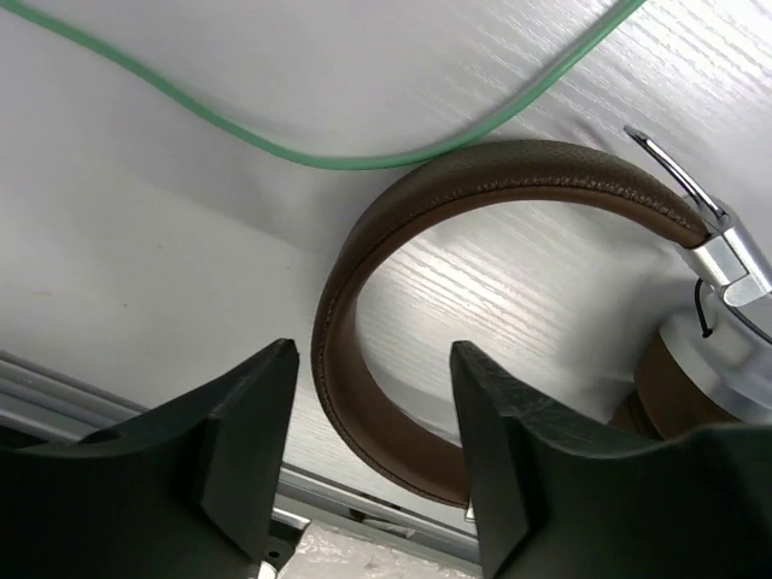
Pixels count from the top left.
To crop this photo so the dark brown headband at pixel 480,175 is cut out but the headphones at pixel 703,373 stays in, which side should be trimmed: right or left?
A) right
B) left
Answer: B
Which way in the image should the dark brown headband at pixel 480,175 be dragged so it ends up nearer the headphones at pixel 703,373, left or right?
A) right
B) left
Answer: A
